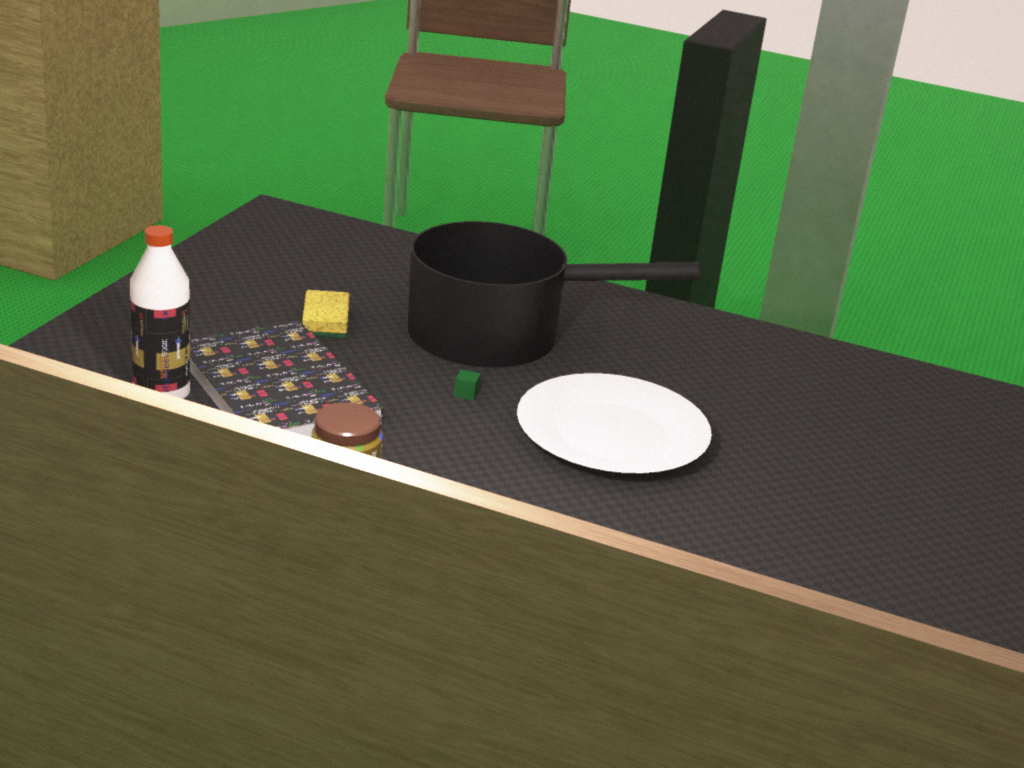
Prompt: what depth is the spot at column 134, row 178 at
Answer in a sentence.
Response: It's 3.74m away.

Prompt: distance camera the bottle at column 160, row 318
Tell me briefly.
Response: Depth: 1.64m.

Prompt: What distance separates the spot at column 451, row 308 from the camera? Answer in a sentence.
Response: It's about 1.82m away.

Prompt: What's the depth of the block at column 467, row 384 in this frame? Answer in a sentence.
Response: The block at column 467, row 384 sits about 1.76m away.

